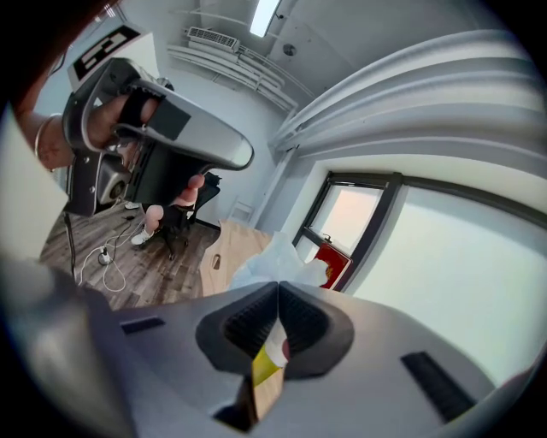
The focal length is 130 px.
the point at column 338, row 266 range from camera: 0.5 m
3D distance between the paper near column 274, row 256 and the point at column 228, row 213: 2.6 m
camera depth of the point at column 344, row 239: 1.2 m
